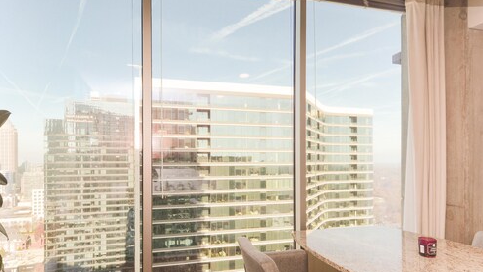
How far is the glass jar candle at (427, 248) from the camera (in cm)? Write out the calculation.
Edges: (427, 236), (427, 257)
Physical size ≈ 11.6 cm
Size in the image = 257 − 236 = 21 px
Focal length ≈ 330 px
Distance = focal length × physical size ÷ size in the image = 330 × 11.6 ÷ 21 = 182.3 cm
